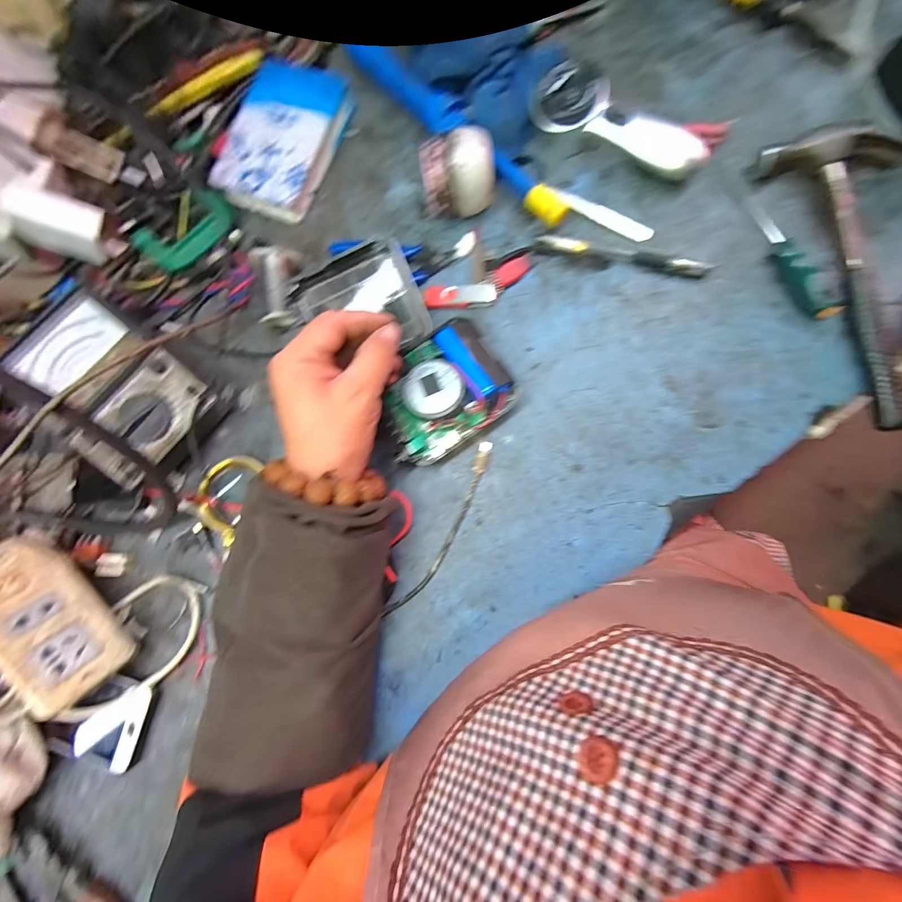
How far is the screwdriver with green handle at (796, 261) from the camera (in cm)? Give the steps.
Opposite edges: (743, 199), (830, 318)
Actual span across the line of sight ≈ 12.0 cm
Span in the image = sqrt((830 - 743)^2 + (318 - 199)^2) = 147 px
Focal length ≈ 380 px
Depth = focal length * actual span / span in the image = 380 * 12.0 / 147 = 31.0 cm
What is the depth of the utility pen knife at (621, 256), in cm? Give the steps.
Opposite edges: (534, 241), (709, 271)
Actual span across the line of sight ≈ 15.6 cm
Span in the image = sqrt((709 - 534)^2 + (271 - 241)^2) = 178 px
Depth = focal length * actual span / span in the image = 380 * 15.6 / 178 = 33.3 cm
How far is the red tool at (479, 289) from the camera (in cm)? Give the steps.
Opposite edges: (425, 304), (531, 268)
Actual span across the line of sight ≈ 10.2 cm
Span in the image = sqrt((531 - 425)^2 + (304 - 268)^2) = 112 px
Depth = focal length * actual span / span in the image = 380 * 10.2 / 112 = 34.6 cm
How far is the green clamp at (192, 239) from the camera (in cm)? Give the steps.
Opposite edges: (147, 260), (226, 200)
Actual span across the line of sight ≈ 10.2 cm
Span in the image = sqrt((226 - 147)^2 + (260 - 200)^2) = 99 px
Depth = focal length * actual span / span in the image = 380 * 10.2 / 99 = 39.2 cm
